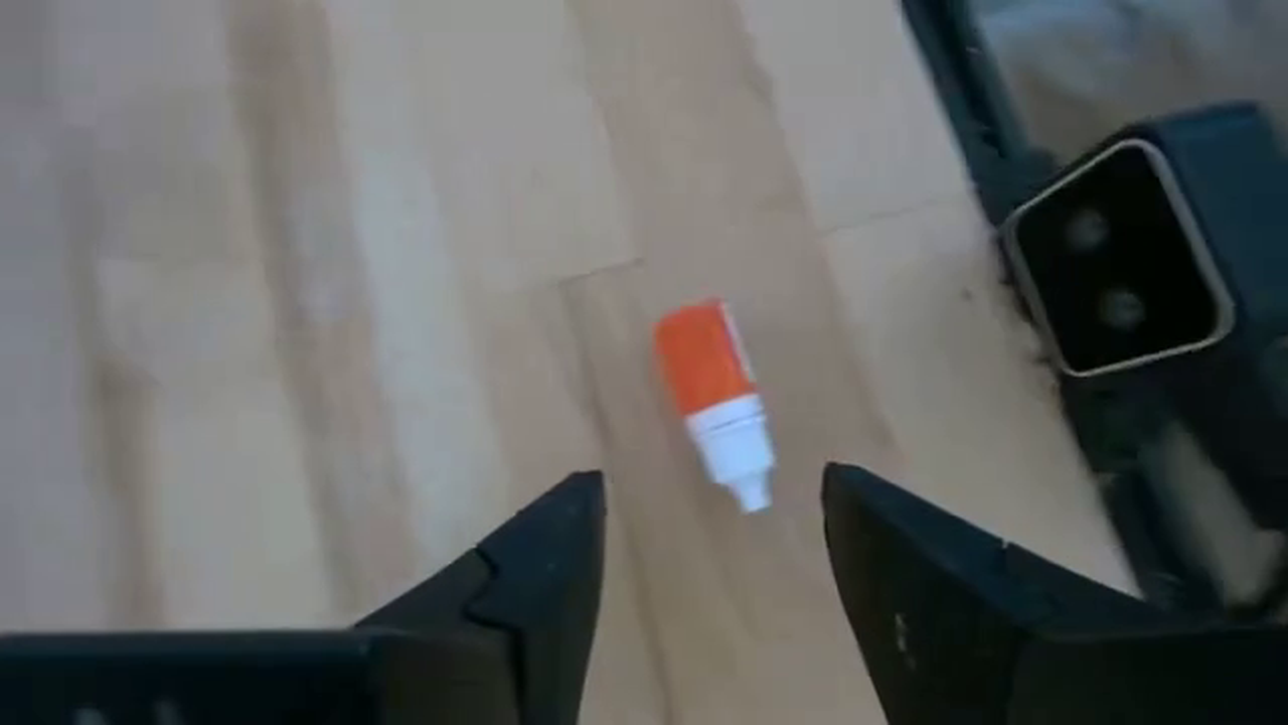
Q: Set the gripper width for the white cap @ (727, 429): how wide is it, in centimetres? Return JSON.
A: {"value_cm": 1.6}
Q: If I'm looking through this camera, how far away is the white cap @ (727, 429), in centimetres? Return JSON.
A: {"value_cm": 14.7}
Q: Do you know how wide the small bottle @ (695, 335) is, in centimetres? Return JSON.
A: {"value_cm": 1.7}
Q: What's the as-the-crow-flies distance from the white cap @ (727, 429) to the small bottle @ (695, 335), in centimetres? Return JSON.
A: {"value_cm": 2.4}
